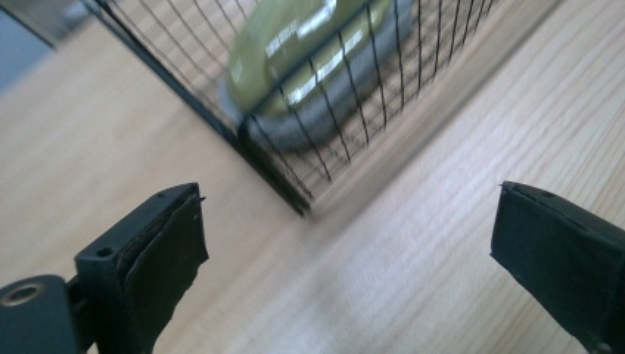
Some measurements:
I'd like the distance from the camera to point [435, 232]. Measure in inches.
5.8
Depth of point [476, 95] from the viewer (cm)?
17.0
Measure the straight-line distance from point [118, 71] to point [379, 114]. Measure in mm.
248
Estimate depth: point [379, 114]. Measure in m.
0.184
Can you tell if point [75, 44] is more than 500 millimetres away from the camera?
No
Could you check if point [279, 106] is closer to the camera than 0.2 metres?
Yes
